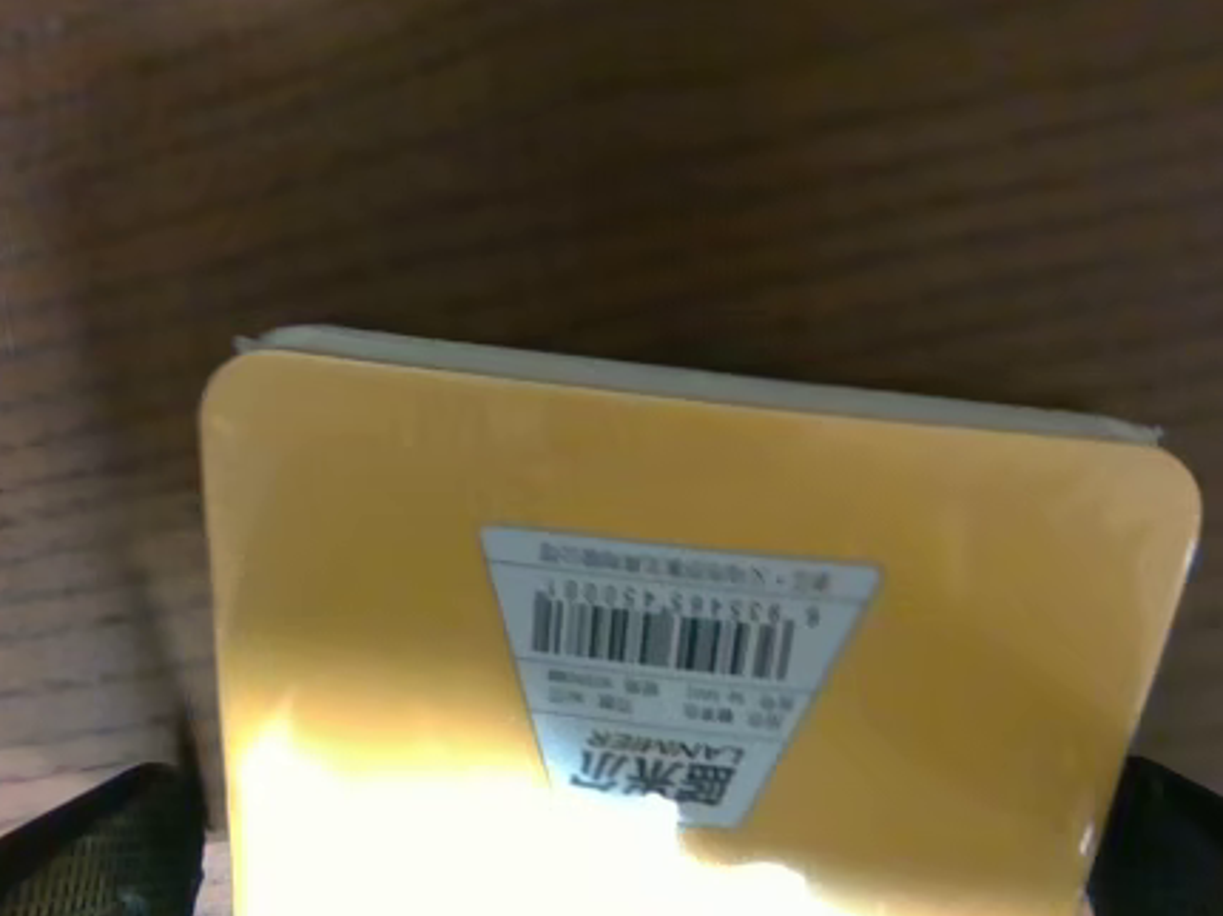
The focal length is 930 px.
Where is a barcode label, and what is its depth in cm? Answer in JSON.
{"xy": [604, 632], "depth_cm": 7.7}
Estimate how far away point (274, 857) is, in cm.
8.6
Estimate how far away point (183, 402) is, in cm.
8.5
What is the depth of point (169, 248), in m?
0.08
